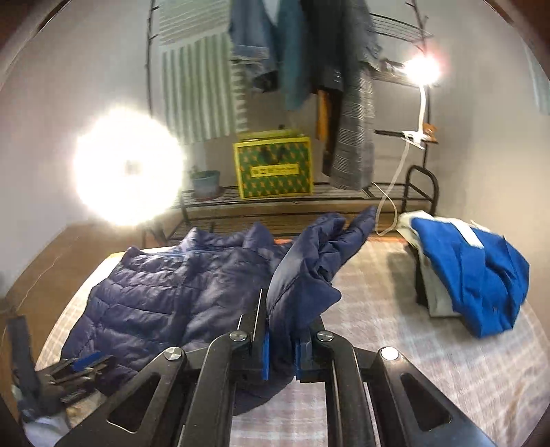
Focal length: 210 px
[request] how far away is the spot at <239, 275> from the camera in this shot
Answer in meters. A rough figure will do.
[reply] Approximately 0.37 m.
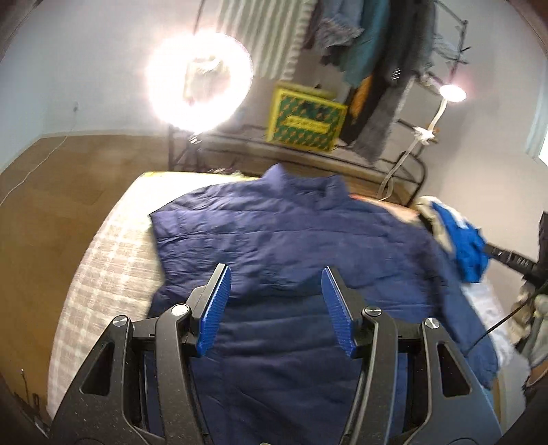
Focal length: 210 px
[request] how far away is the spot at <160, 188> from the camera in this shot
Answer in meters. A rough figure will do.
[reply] Approximately 0.48 m.
